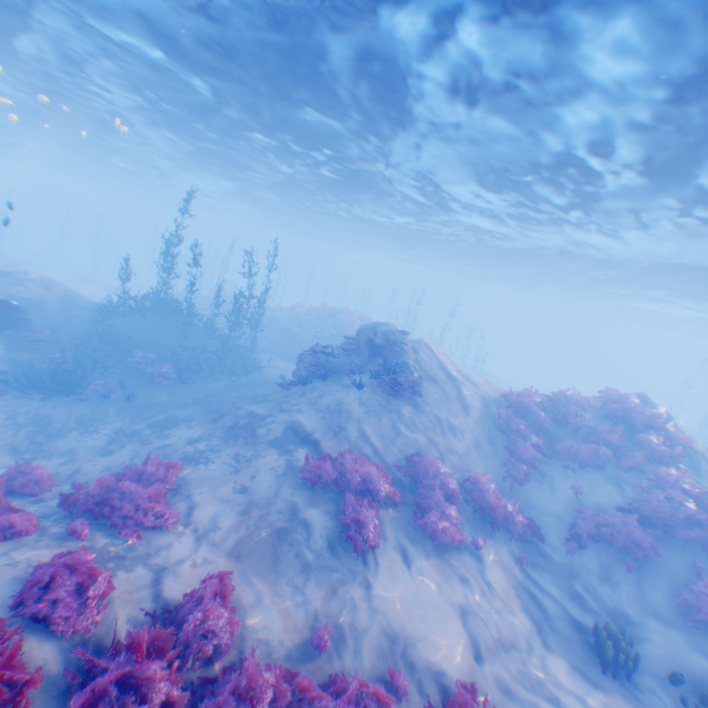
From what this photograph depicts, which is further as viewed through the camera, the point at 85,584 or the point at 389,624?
the point at 389,624

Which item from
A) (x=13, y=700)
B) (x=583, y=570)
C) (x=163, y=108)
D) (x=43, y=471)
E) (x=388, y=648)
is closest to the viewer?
(x=13, y=700)

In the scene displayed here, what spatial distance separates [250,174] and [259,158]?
190 inches

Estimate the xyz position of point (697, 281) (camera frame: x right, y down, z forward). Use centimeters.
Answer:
(2473, -522, 2548)

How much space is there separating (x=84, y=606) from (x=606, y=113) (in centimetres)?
1673

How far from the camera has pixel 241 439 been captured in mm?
11266

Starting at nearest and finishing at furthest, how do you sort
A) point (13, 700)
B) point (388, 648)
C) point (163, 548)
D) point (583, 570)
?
1. point (13, 700)
2. point (388, 648)
3. point (163, 548)
4. point (583, 570)

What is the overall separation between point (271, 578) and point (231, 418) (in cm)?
678

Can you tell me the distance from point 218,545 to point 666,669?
10.3 m

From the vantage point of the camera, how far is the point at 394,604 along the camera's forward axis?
24.0ft

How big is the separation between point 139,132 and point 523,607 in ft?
106

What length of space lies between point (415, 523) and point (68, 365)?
15422mm

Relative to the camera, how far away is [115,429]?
12.6 metres

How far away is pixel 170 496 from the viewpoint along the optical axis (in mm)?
8805

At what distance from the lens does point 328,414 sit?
12.1m

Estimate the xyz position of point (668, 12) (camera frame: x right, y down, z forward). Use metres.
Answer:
(6.43, -6.97, 7.23)

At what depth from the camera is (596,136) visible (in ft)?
38.9

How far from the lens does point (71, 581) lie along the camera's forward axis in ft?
15.9

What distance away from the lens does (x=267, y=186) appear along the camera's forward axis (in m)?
30.0

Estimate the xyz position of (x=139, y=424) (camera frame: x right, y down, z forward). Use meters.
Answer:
(-7.88, 2.58, 13.02)

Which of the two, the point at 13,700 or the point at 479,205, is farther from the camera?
the point at 479,205

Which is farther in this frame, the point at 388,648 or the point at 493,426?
the point at 493,426

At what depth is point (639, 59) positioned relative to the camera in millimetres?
8484
